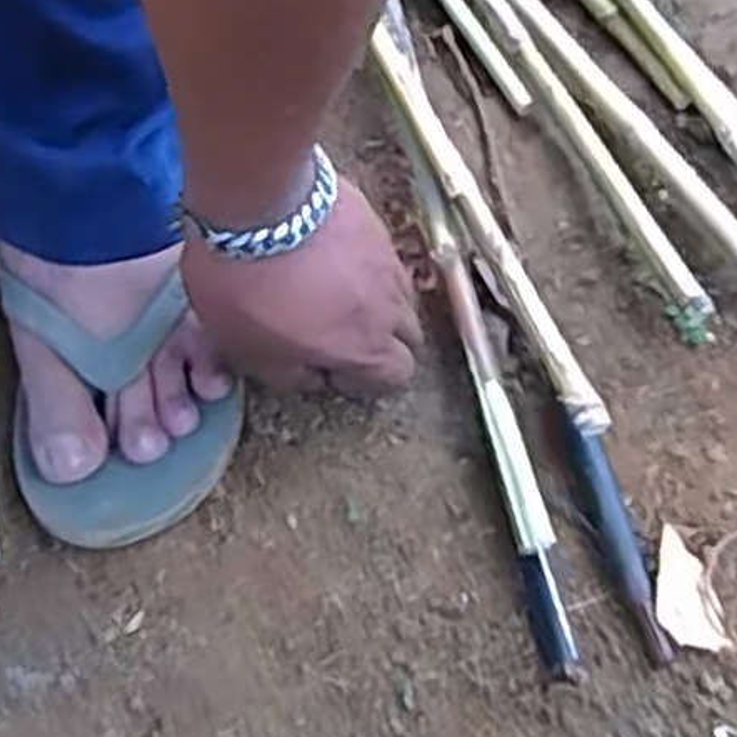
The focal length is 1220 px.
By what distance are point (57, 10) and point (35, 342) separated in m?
0.145

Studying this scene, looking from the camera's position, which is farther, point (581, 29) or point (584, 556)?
point (581, 29)

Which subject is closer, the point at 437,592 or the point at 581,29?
the point at 437,592

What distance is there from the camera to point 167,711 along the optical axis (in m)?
0.516

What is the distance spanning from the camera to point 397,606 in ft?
1.766

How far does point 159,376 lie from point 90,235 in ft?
0.230

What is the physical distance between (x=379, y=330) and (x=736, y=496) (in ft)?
0.616

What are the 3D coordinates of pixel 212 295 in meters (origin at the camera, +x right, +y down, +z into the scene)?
(-0.064, -0.030, 0.496)

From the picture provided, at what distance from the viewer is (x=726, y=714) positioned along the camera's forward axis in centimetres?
52.0

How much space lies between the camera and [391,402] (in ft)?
1.933

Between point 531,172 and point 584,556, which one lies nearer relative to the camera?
point 584,556

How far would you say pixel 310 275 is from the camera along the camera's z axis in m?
0.495

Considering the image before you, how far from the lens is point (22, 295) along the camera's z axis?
54.4 cm

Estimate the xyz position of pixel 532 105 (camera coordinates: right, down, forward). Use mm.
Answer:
(90, -145, 671)

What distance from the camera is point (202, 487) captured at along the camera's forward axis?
1.817 ft

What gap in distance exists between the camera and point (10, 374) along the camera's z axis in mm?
589

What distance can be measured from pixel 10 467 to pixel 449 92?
0.318 m

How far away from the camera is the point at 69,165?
537 mm

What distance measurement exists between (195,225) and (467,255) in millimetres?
170

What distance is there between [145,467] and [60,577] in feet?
0.200

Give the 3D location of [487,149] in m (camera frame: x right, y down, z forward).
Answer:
(0.065, -0.119, 0.663)
